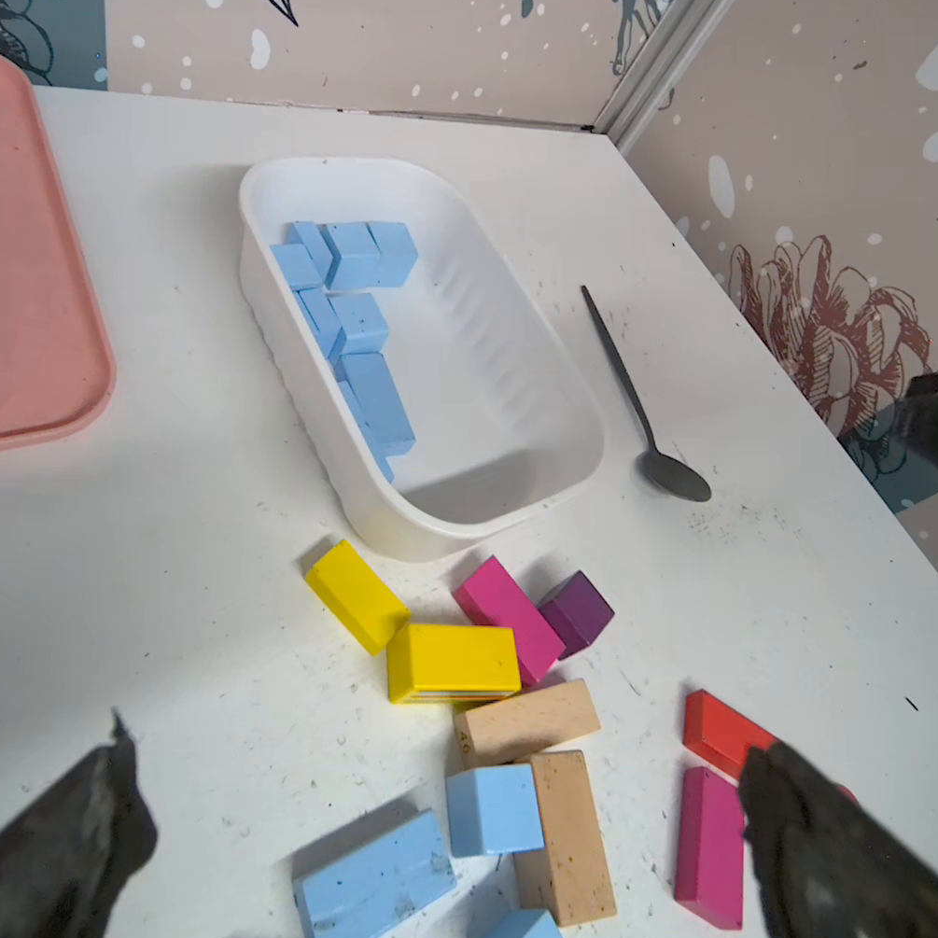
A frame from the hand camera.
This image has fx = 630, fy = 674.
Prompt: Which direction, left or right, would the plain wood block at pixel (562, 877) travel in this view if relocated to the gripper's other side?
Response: left

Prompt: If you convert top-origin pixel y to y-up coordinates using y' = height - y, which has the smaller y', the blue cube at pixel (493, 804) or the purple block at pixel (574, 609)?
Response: the blue cube

